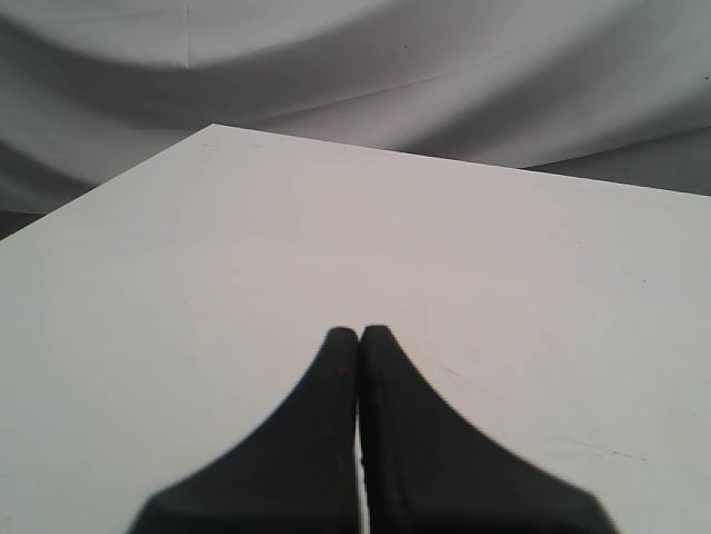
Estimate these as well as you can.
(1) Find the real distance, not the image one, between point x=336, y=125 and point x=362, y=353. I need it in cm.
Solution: Estimated: 94.2 centimetres.
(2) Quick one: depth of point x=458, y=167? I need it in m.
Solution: Its depth is about 0.681 metres.
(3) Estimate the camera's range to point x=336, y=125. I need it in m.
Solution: About 1.013 metres from the camera.
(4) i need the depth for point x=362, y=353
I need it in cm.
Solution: I'd estimate 10.2 centimetres.
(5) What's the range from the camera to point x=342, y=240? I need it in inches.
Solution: The depth is 20.8 inches.
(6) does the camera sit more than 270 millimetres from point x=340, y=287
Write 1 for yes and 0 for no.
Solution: 1
